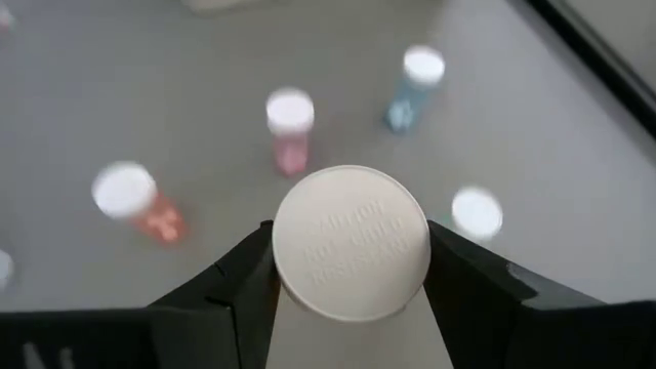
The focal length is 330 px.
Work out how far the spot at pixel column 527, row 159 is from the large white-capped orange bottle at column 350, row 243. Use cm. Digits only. 22.4
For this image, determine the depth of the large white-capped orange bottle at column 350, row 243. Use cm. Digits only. 9.2
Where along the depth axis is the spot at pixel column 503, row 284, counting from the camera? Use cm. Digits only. 6.4
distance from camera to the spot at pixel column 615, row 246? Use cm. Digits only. 22.6
